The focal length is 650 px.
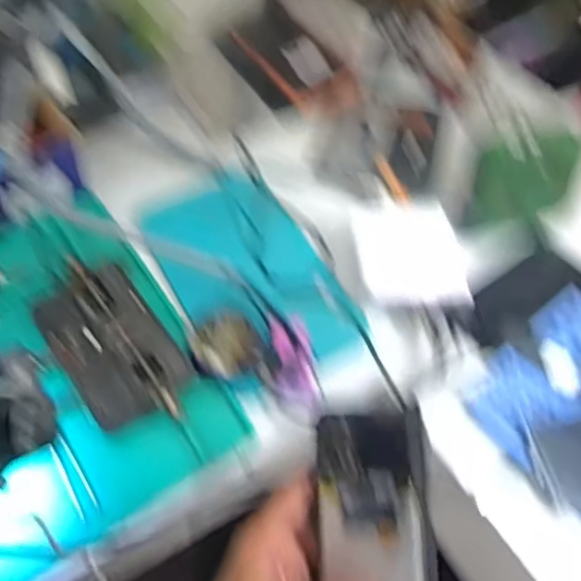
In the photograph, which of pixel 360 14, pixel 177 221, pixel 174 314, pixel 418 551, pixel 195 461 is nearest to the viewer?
pixel 418 551

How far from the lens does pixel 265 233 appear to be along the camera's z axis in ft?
2.05

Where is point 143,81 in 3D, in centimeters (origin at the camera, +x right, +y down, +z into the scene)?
(-15.9, -22.5, 66.6)

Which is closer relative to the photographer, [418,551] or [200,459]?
[418,551]

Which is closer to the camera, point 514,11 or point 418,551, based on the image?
point 418,551

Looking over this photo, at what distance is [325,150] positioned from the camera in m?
0.71

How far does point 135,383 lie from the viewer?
0.53 meters

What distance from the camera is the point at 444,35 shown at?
2.337ft

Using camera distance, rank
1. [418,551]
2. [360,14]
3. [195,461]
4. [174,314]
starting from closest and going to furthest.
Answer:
[418,551]
[195,461]
[174,314]
[360,14]

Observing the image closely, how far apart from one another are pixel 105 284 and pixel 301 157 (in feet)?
0.83

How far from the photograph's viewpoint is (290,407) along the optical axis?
1.754 ft

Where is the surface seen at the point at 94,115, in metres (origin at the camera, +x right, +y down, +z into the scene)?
(-0.205, -0.183, 0.642)

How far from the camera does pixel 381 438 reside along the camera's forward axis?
498mm

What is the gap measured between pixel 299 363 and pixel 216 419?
0.275ft

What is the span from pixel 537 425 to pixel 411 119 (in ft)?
1.15

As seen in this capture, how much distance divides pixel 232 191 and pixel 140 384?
0.22 m

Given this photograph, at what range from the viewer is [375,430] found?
0.50 meters

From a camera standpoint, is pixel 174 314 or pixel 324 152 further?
pixel 324 152

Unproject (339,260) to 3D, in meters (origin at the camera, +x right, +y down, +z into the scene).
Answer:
(0.043, -0.030, 0.612)

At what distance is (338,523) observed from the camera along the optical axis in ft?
1.43

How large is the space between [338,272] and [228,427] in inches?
7.07

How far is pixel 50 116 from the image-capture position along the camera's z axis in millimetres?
565

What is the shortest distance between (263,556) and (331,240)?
0.974 feet
